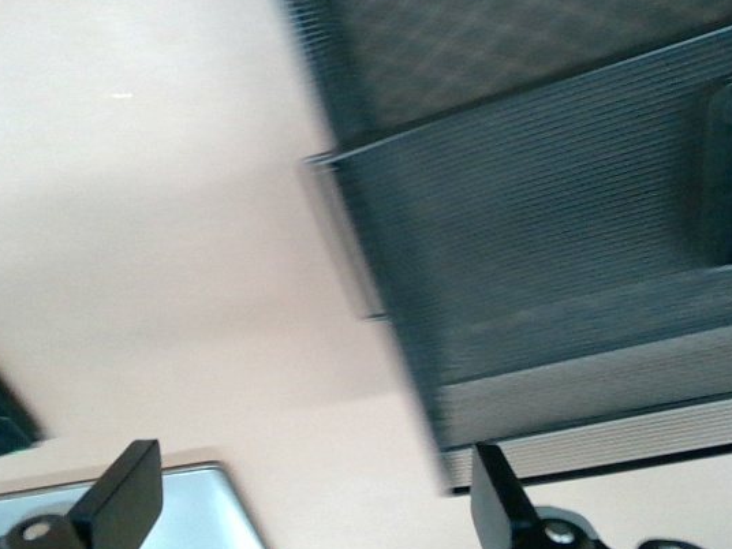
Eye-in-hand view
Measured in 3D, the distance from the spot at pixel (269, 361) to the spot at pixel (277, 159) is 6.9 in.
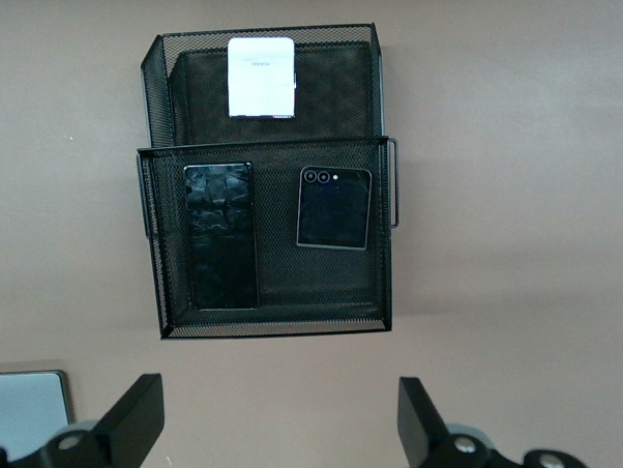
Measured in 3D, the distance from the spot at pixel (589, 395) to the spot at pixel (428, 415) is 24.6 in.
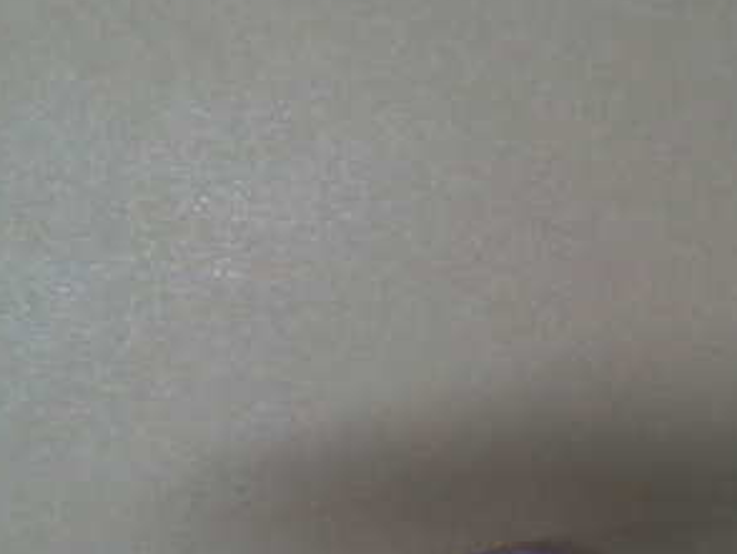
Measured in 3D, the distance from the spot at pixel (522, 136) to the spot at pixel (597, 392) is 1.7 in.
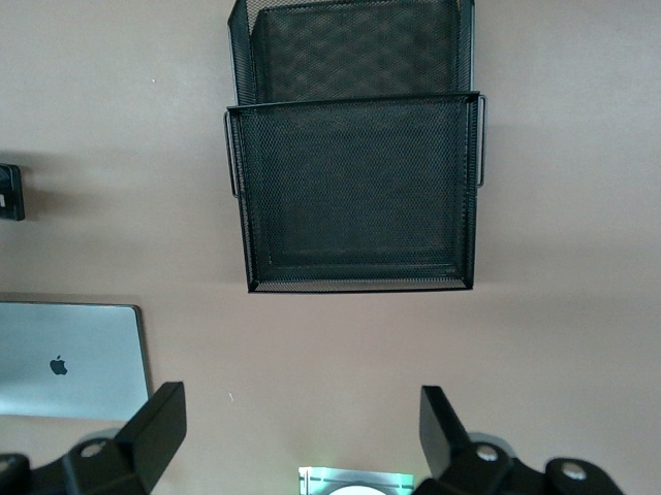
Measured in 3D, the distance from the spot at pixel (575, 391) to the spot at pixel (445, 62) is 20.3 in.
